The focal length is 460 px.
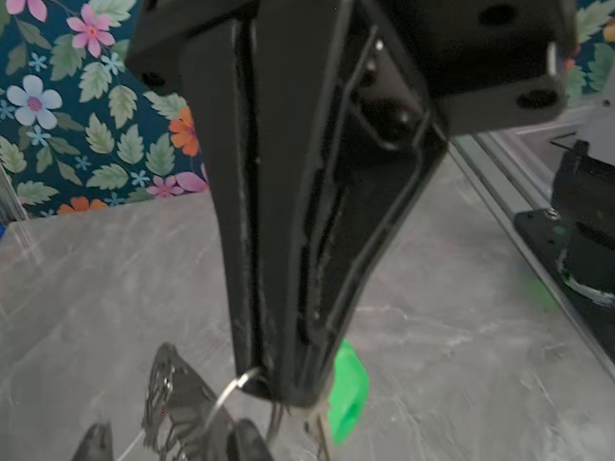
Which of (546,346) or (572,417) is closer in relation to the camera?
(572,417)

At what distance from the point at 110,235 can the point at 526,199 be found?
0.550 metres

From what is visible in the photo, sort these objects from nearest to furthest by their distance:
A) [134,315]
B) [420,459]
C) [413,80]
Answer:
[413,80]
[420,459]
[134,315]

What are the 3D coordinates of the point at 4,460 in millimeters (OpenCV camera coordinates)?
(-302, 220, 422)

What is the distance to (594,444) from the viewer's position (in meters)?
0.451

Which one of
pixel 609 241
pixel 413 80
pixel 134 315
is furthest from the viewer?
pixel 134 315

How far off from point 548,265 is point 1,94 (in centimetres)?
75.4

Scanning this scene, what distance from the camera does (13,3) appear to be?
550 mm

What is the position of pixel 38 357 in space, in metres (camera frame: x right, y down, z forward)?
(-0.320, 0.146, 0.507)

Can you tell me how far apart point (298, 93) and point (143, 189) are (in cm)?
73.9

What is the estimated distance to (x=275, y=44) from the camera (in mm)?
102

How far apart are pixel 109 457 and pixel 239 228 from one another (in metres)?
0.054

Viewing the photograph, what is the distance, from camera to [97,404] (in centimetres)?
46.5

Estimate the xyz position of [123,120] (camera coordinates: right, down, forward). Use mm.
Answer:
(-296, -166, 693)

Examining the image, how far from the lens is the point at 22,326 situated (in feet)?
1.767

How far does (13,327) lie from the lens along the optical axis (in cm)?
53.9

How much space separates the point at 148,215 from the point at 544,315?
496 millimetres

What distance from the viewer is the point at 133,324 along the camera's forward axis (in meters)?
0.539

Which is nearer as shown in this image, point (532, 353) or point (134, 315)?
point (532, 353)

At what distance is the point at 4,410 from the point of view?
1.500 feet

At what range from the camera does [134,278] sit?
594 mm

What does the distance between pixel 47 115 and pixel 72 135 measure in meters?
0.051

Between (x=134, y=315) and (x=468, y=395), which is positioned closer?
(x=468, y=395)
